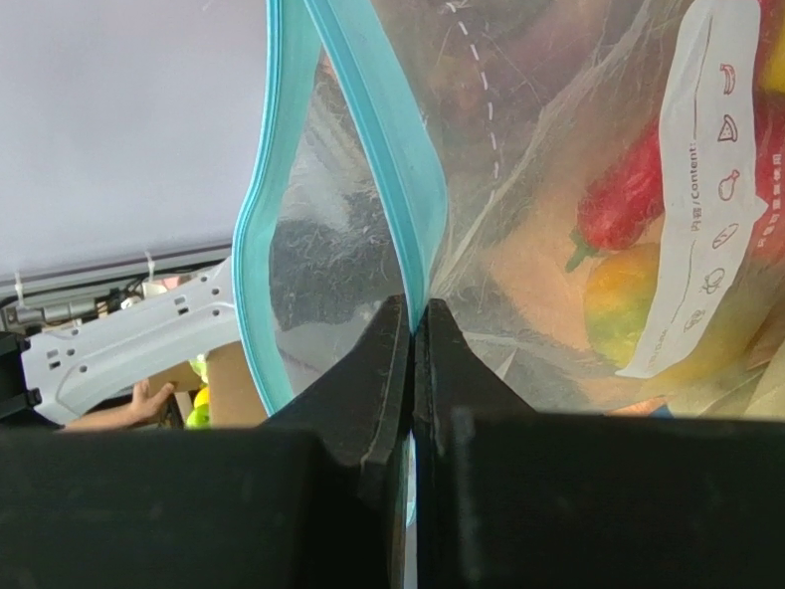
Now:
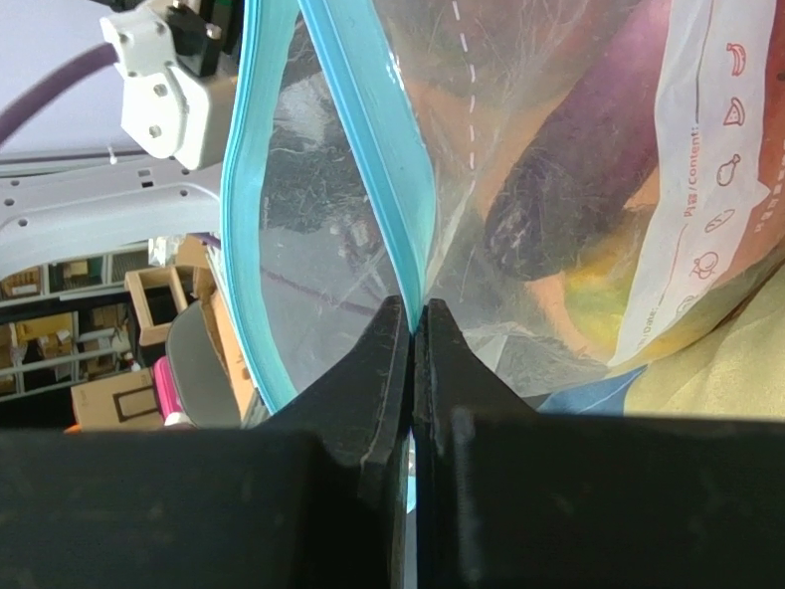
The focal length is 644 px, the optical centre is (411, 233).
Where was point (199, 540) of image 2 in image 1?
on the gripper
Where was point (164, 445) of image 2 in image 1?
on the gripper
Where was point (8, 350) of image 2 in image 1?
hidden
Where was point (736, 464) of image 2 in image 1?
on the gripper
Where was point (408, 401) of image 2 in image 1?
on the gripper
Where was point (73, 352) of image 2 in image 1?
hidden
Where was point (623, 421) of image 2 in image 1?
on the gripper
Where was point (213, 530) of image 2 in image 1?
on the gripper
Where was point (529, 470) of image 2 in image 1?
on the gripper
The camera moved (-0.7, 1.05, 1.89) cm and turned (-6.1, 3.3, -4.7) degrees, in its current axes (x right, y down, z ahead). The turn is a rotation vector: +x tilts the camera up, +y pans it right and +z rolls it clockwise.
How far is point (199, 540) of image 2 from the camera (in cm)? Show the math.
Match in image 1: it moves with the camera, so can't triangulate
Estimated depth ≈ 3.1 cm
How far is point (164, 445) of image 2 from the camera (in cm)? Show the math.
Match in image 1: it moves with the camera, so can't triangulate
Estimated depth ≈ 3.4 cm
